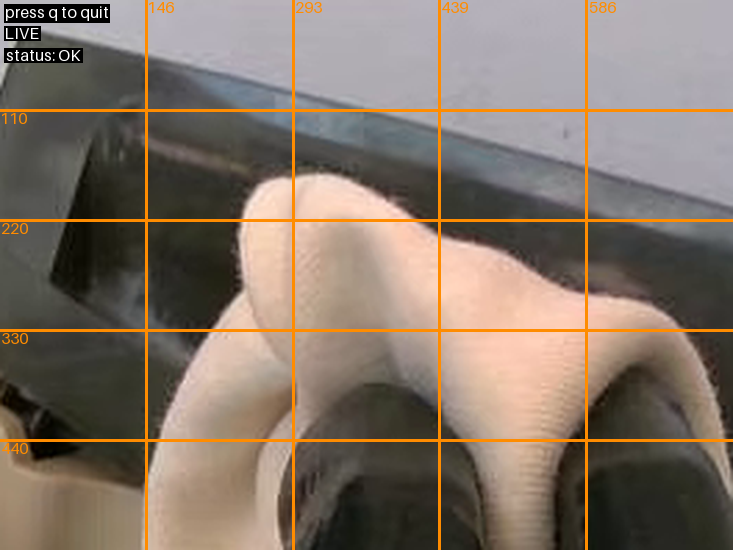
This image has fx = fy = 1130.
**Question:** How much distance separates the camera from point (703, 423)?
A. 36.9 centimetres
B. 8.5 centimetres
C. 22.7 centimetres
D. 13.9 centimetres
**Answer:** B

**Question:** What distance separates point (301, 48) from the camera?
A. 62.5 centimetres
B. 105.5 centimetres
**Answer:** A

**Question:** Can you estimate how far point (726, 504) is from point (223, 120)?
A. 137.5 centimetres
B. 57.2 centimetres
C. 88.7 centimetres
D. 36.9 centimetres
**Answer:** D

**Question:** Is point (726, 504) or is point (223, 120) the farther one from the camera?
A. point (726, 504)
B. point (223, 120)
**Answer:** B

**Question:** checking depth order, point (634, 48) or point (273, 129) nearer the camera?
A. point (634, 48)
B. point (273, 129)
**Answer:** B

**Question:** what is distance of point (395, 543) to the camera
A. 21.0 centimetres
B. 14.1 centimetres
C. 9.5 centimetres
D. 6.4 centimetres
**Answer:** D

